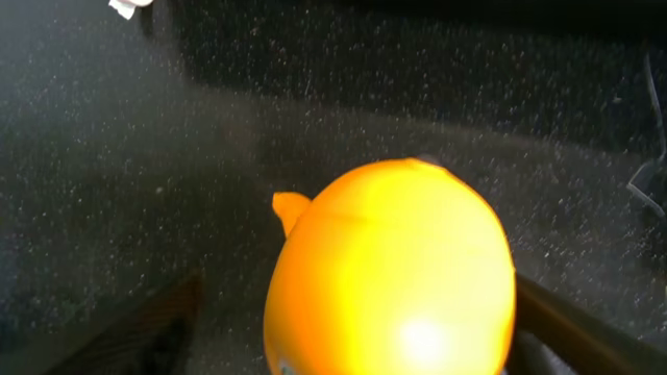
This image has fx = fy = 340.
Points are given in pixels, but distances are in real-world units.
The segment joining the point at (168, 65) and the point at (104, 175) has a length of 0.09 m.
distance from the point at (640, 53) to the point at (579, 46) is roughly 0.04 m
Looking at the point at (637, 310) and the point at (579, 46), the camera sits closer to the point at (637, 310).
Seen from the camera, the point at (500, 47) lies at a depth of 0.24 m.
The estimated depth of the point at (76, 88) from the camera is 0.25 m.
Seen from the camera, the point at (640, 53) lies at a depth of 0.23 m.
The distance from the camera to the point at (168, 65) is 0.25 m.
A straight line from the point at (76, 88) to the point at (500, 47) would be 0.31 m long.
